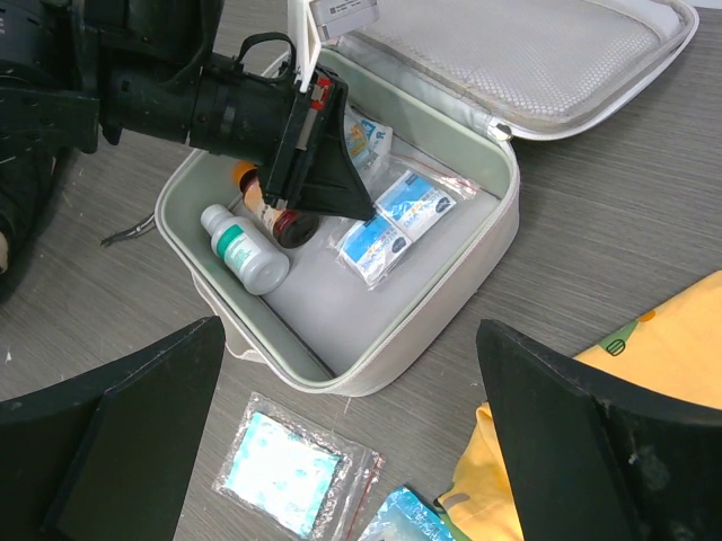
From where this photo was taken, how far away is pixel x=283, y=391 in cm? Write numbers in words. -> thirty-nine centimetres
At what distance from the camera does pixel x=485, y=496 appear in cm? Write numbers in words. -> twenty-eight centimetres
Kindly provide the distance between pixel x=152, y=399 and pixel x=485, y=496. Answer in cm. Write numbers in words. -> twenty-five centimetres
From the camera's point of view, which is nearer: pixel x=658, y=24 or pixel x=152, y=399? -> pixel x=152, y=399
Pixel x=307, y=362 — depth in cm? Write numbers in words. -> thirty-six centimetres
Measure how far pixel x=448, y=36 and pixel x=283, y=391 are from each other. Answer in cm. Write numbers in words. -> thirty-three centimetres
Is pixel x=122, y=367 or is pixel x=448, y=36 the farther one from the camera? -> pixel x=448, y=36
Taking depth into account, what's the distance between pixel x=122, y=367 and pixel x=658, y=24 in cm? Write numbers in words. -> forty-three centimetres
